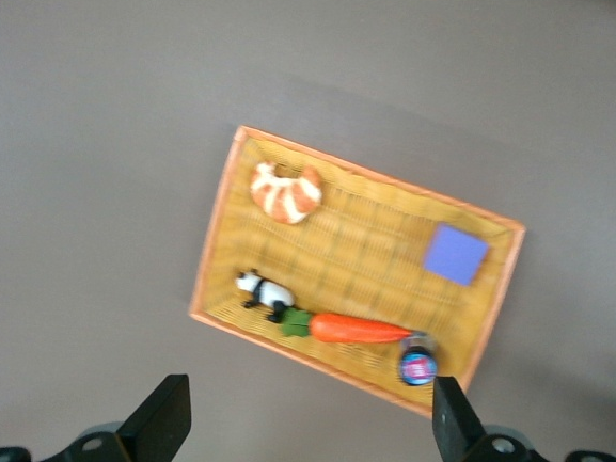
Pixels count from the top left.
(1) How far is the basket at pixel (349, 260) from where the fingertips are? I need it in mm. Just the number.
Solution: 446
